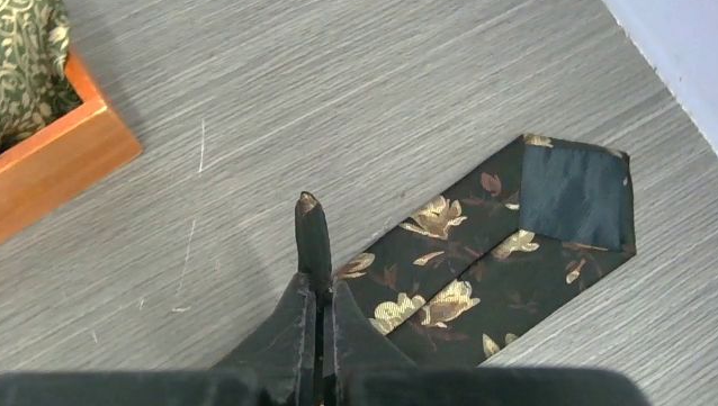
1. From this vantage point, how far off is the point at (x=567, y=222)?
243 millimeters or so.
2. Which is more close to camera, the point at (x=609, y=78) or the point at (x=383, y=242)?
The point at (x=383, y=242), I think.
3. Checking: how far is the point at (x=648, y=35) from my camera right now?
288 millimeters, roughly.
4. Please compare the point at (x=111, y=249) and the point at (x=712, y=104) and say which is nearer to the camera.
The nearer one is the point at (x=111, y=249).
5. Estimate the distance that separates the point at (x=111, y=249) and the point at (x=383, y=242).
My estimate is 129 millimeters.
